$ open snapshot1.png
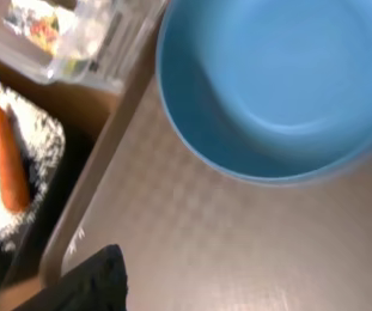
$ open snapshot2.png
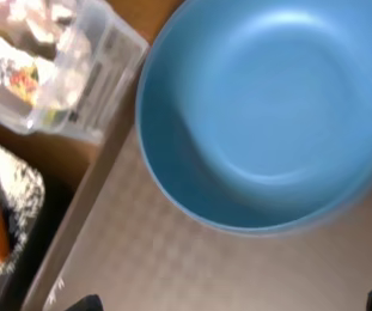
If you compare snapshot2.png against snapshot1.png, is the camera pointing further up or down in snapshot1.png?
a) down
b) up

a

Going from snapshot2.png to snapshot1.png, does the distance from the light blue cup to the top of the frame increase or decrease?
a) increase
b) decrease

b

